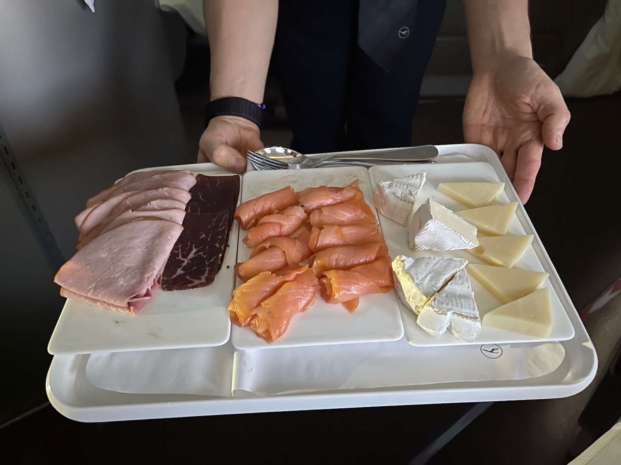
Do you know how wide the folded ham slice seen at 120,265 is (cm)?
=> ~6.8 centimeters
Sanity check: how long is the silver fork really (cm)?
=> ~19.5 centimeters
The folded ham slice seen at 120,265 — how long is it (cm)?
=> ~11.4 centimeters
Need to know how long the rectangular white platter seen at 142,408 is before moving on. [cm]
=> ~38.7 centimeters
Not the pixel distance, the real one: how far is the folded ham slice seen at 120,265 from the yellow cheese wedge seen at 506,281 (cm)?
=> ~31.7 centimeters
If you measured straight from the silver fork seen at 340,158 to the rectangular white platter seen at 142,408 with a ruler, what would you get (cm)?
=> ~30.6 centimeters
